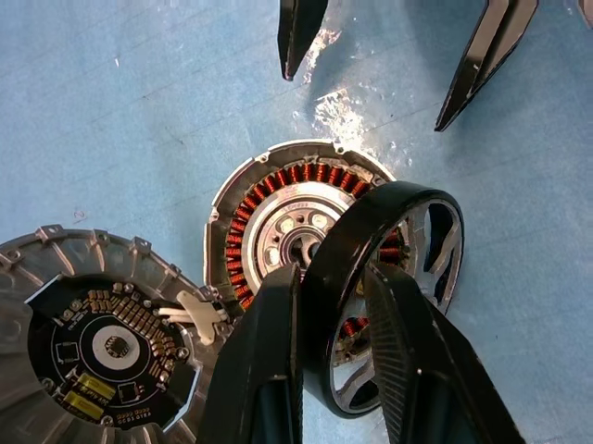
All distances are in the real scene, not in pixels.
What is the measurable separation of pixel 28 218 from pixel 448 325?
0.28m

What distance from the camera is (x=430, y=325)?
0.07m

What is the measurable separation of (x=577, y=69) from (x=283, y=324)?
0.17 meters

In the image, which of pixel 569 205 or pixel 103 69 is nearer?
pixel 569 205

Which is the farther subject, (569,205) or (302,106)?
(302,106)

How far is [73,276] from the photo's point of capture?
0.12 meters

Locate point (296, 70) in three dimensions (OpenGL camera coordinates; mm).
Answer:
(-2, 76, -172)

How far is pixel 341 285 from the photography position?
3.64 inches

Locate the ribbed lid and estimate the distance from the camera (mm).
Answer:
(88,341), 117 mm

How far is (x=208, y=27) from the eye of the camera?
0.22 meters

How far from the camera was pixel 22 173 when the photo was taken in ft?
0.83

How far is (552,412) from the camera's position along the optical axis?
151mm

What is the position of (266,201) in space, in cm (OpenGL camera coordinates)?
(-1.5, 1.3, -16.5)

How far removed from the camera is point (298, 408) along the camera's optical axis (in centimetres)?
6.6

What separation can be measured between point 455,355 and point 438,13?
0.571 feet

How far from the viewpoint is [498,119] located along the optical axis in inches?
6.49

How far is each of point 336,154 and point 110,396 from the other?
11.9cm

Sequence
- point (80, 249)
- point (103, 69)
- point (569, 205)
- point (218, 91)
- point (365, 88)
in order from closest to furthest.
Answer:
point (80, 249) < point (569, 205) < point (365, 88) < point (218, 91) < point (103, 69)
